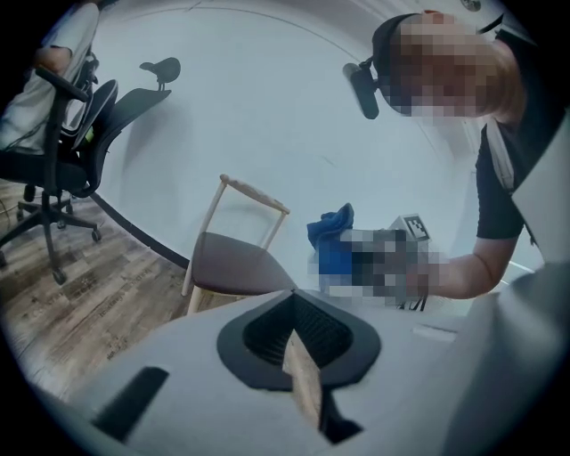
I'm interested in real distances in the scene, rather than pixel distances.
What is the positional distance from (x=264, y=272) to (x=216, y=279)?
0.677ft

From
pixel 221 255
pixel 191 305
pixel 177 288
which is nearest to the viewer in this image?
pixel 191 305

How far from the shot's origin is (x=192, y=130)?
60.6 centimetres

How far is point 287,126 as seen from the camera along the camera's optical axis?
0.708 metres

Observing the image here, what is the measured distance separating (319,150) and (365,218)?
0.597m

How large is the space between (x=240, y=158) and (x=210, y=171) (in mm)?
192

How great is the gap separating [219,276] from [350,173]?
0.946 meters

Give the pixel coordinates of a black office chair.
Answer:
(72,134)

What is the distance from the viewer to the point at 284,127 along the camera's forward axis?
0.707m

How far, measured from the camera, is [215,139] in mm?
650

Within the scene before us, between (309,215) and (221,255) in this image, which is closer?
(221,255)

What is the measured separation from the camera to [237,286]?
0.348 m

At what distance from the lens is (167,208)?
674mm

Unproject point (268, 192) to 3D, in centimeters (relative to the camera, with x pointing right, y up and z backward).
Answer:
(-11.6, 20.3, -77.6)

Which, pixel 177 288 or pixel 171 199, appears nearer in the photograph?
pixel 177 288

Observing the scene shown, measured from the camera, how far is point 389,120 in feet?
2.642

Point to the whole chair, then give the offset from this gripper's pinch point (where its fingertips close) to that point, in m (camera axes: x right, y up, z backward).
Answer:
(236, 259), offset (-0.204, -0.070, -0.372)

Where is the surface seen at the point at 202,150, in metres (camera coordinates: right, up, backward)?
(-0.502, 0.448, -0.649)

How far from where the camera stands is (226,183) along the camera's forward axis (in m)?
0.524
